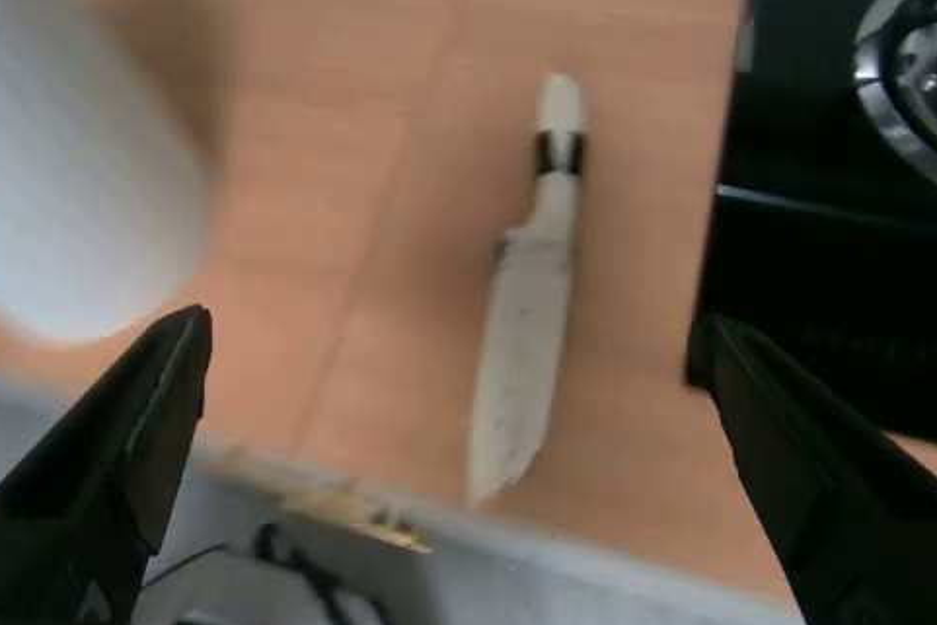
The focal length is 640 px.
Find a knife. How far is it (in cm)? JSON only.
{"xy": [530, 298], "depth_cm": 35.1}
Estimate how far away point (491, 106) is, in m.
0.418
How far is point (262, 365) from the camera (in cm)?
36.9
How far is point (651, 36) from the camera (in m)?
0.424
